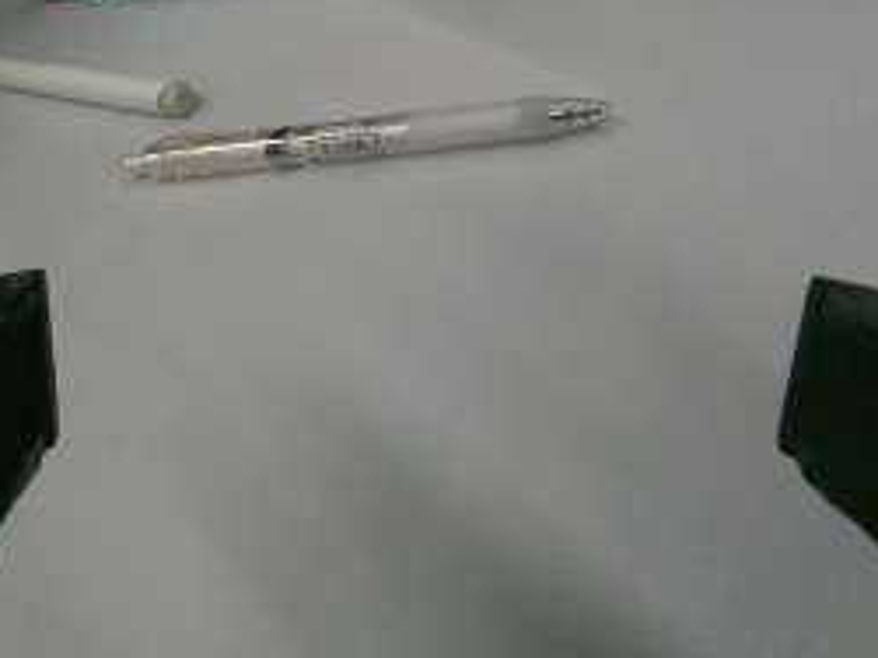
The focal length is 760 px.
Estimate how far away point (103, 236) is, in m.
0.24
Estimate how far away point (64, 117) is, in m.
0.28
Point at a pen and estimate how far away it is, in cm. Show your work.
Location: (369, 138)
Edges: (123, 164), (610, 112)
Apparent size = √((610 - 123)² + (164 - 112)²) = 490 px
Physical size ≈ 14.6 cm
Depth = focal length · physical size / apparent size = 760 · 14.6 / 490 = 22.6 cm
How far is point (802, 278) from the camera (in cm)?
15.9
